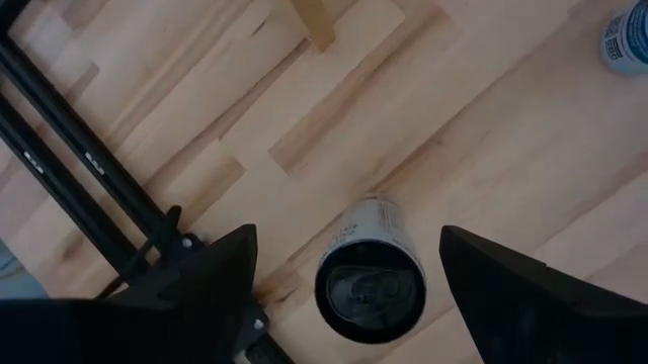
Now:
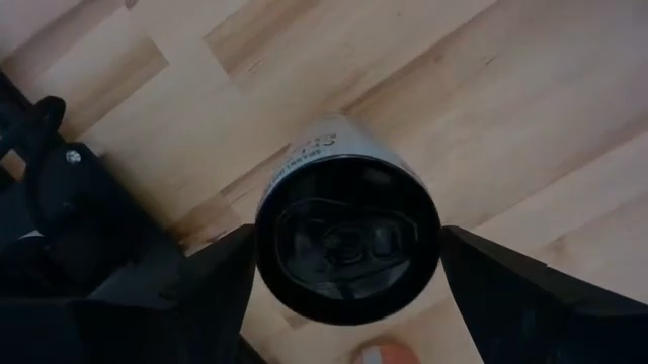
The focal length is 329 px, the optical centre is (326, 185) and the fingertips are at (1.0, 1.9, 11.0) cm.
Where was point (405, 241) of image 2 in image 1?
[406, 286]
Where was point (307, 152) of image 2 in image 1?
[338, 239]
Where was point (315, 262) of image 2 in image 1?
[353, 304]
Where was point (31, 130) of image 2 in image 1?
[164, 231]
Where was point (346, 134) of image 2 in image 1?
[364, 223]
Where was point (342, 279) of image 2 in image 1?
[371, 314]
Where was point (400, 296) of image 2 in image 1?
[406, 321]
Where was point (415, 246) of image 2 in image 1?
[410, 286]
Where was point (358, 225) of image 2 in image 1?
[377, 279]
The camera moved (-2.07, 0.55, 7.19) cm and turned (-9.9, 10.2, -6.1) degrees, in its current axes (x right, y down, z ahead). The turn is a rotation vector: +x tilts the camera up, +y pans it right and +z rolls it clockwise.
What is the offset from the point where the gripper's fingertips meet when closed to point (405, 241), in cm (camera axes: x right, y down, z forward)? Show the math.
In image 1: (406, 286)
Lens distortion: small
Corrected for the turn = (406, 286) rotated by (9.9, -10.2, 6.1) degrees = (337, 229)
Shift in x = 337 - 405 = -68 px
Pixels from centre = 337 - 326 = 11 px
Depth = (focal length · move right - pixels from centre · move ahead) / shift = (329 · (-2.07) - 11 · 7.19) / (-68) = (-681.03 - 79.09) / (-68) = -760.12 / (-68) = 11.2 cm
Right of the camera = (x - centre x) · depth / focal length = (405 - 326) · 11.2 / 329 = 2.7 cm
Down from the camera = (y - centre y) · depth / focal length = (241 - 185) · 11.2 / 329 = 1.9 cm
Offset = (right, down, depth) - fingertips = (2.7, 1.9, 11.2) - (1.0, 1.9, 11.0) = (1.7, 0.0, 0.2) cm
Would closing now pinch that exact spot? yes
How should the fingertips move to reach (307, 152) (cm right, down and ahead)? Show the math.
In image 1: (338, 239)
Lens distortion: small
Corrected for the turn = (338, 239) rotated by (9.9, -10.2, 6.1) degrees = (277, 180)
Shift in x = 277 - 307 = -30 px
Pixels from centre = 277 - 326 = -49 px
Depth = (focal length · move right - pixels from centre · move ahead) / shift = (329 · (-2.07) - (-49) · 7.19) / (-30) = (-681.03 - (-352.31)) / (-30) = -328.72 / (-30) = 11.0 cm
Right of the camera = (x - centre x) · depth / focal length = (307 - 326) · 11.0 / 329 = -0.6 cm
Down from the camera = (y - centre y) · depth / focal length = (152 - 185) · 11.0 / 329 = -1.1 cm
Offset = (right, down, depth) - fingertips = (-0.6, -1.1, 11.0) - (1.0, 1.9, 11.0) = (-1.6, -3.0, 0.0) cm
Would closing now pinch that exact spot? no
